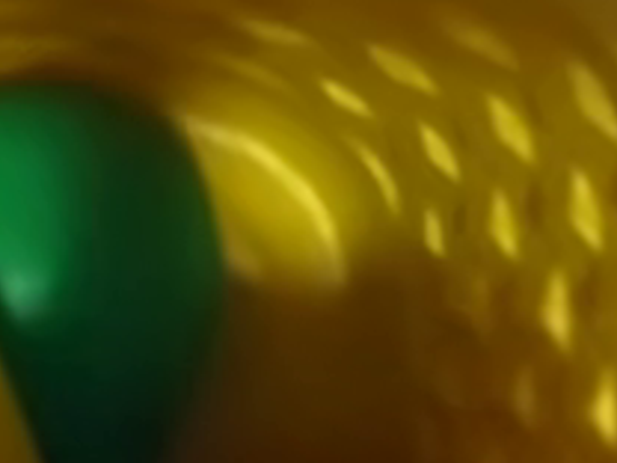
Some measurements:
Measured from the camera, point (508,330) is 18.0 cm away.
Measured from the camera, the yellow basket near (571,271) is 16.6 cm away.
Measured from the camera, point (31,40) is 17.1 cm away.
Measured from the camera, the green pear near (60,271) is 16.7 cm away.
Measured from the camera, point (286,149) is 19.6 cm away.
